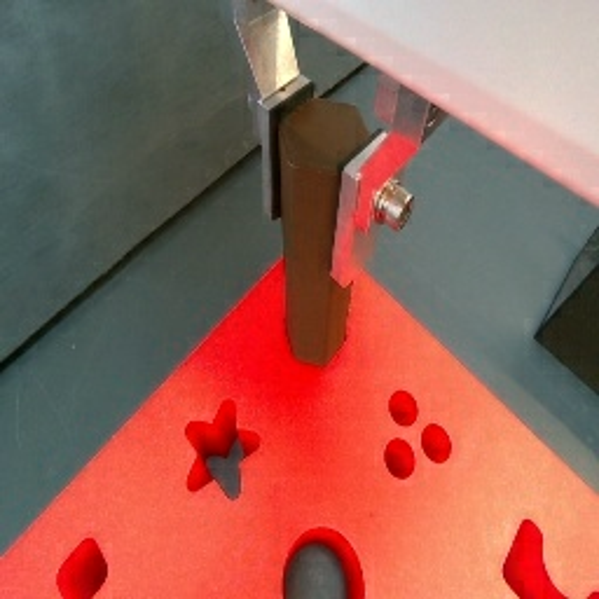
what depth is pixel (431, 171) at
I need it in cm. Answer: ~33.3 centimeters
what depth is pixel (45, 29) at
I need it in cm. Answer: ~24.0 centimeters
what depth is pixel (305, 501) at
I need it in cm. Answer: ~17.1 centimeters
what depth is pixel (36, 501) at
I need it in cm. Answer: ~21.6 centimeters
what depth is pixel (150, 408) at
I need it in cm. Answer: ~18.9 centimeters
